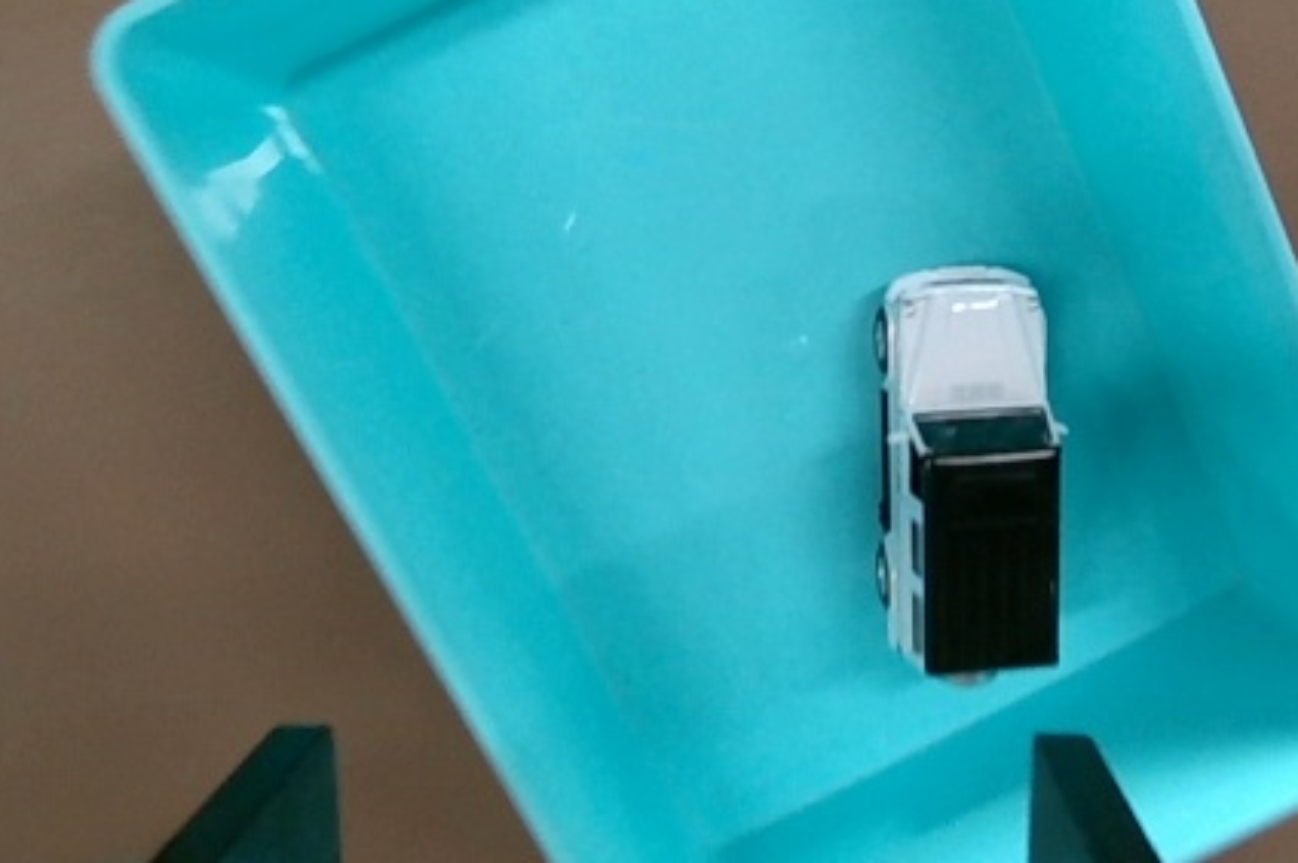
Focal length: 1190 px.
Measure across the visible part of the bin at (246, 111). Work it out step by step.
Real size ≈ 23.8 cm
Edge pixels: (384, 575), (1253, 151)
Apparent size = √((1253 - 384)² + (575 - 151)²) = 967 px
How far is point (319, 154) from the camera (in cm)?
36.9
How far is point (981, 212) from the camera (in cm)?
39.5
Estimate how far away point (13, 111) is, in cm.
35.7
